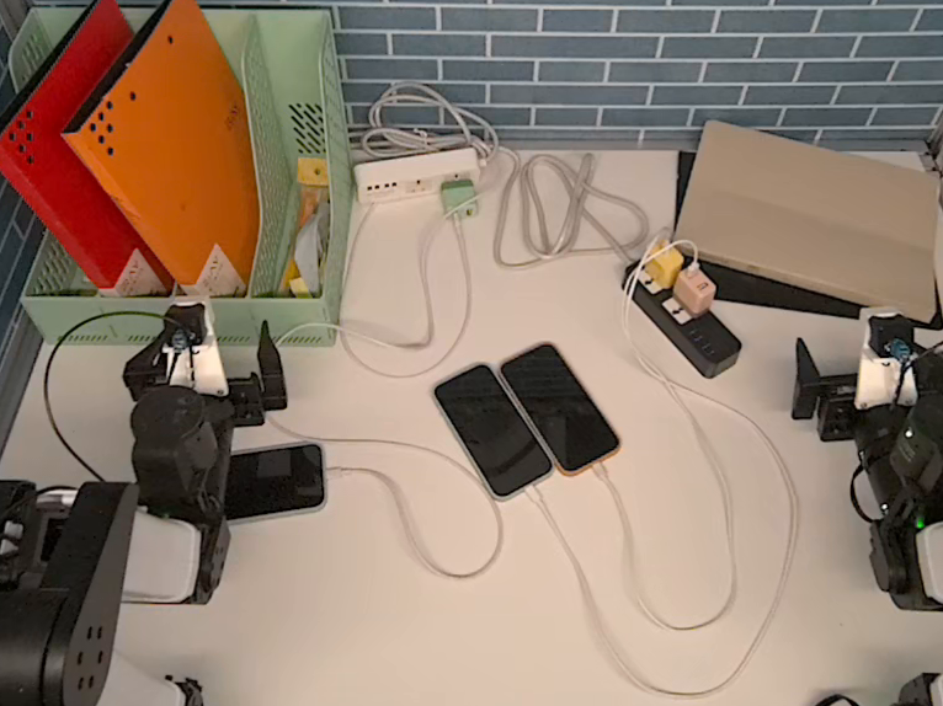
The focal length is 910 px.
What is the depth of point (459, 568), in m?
0.869
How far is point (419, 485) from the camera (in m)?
0.928
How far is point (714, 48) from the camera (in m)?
1.146
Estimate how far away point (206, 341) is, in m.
0.785
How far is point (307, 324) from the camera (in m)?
0.989
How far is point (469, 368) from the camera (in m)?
1.005
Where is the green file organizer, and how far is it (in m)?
(40, 37), 1.002 m
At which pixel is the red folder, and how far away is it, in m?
(33, 144), 0.840 m
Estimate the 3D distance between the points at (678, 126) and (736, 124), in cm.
7.7
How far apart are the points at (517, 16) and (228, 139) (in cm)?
37.6
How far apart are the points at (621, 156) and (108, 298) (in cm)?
67.0
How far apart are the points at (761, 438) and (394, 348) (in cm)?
40.6
